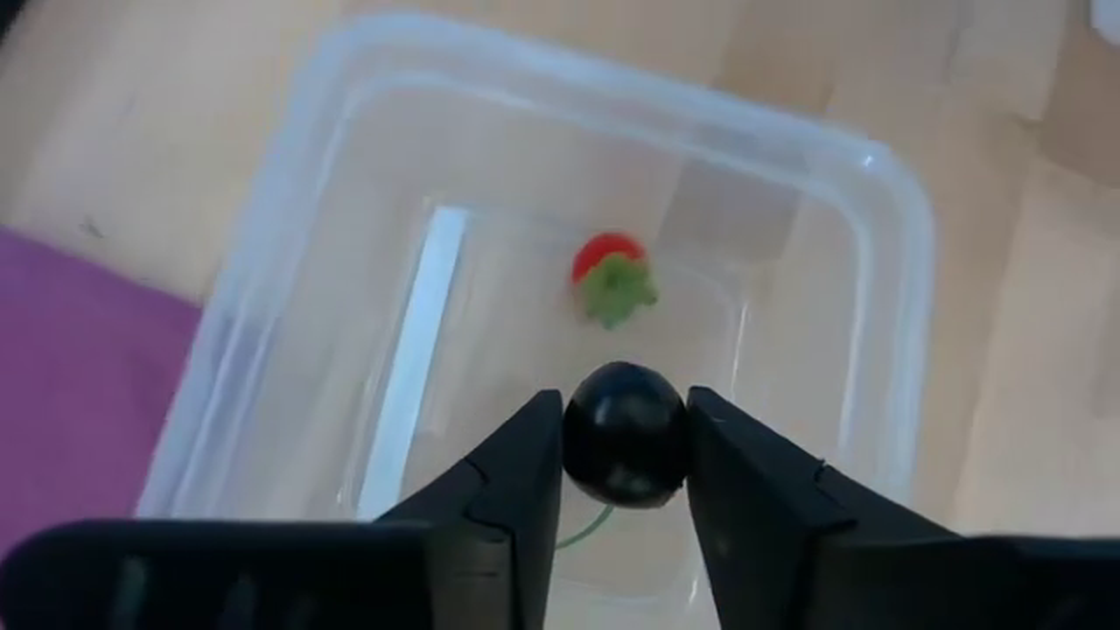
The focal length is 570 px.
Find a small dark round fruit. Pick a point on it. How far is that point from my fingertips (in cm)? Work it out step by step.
Where the fingertips would meet: at (617, 419), depth: about 11.0 cm
Small dark round fruit: at (625, 445), depth: about 9.5 cm
Ahead = object depth - fingertip depth = 9.5 - 11.0 = -1.5 cm
Right of the fingertips: about 0.0 cm
Down from the fingertips: about 0.2 cm
Distance = sqrt(ahead^2 + right^2 + down^2) = sqrt((-1.5)^2 + 0.0^2 + 0.2^2) = 1.5 cm
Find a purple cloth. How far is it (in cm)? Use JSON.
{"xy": [72, 366], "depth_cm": 16.4}
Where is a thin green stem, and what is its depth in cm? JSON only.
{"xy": [592, 529], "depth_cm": 18.9}
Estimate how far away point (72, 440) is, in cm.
16.3
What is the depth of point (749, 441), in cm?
8.1
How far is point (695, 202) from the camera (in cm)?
21.3
